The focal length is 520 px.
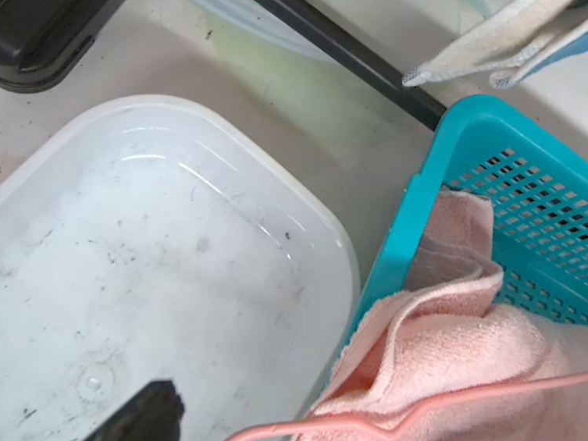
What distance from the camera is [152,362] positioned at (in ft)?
1.068

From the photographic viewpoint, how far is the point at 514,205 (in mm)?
337

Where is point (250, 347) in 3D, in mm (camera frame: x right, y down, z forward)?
(-20, 65, 338)

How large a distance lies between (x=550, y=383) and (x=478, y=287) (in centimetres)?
6.6

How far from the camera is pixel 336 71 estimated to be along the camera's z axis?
14.29 inches

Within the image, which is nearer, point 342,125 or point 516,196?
point 516,196

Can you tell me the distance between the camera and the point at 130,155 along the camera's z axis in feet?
1.069

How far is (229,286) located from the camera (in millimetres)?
337

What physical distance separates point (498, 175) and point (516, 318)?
96 millimetres

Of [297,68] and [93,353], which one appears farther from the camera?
[297,68]

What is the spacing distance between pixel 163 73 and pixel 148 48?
0.053ft

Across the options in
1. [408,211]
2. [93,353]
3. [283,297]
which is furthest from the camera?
[283,297]

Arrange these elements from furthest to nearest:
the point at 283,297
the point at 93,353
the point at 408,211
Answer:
the point at 283,297 → the point at 93,353 → the point at 408,211

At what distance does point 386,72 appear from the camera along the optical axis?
337 mm

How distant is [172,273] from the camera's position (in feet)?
1.083

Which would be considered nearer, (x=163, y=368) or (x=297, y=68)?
(x=163, y=368)

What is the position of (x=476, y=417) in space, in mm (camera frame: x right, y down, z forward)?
(89, 88, 259)

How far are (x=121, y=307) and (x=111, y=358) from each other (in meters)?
0.023

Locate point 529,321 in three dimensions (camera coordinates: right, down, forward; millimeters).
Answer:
(125, 52, 272)

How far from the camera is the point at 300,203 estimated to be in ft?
0.951

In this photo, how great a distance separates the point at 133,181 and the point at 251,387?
0.418 feet

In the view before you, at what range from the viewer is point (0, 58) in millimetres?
285

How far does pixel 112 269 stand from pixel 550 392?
24.1 centimetres
